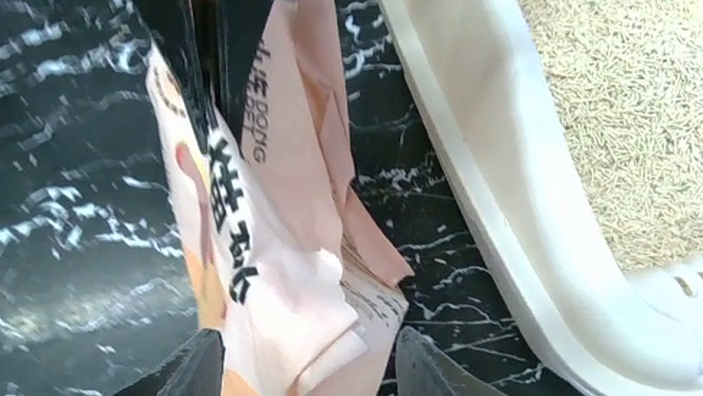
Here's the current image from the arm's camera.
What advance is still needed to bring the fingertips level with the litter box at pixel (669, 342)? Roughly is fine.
6 centimeters
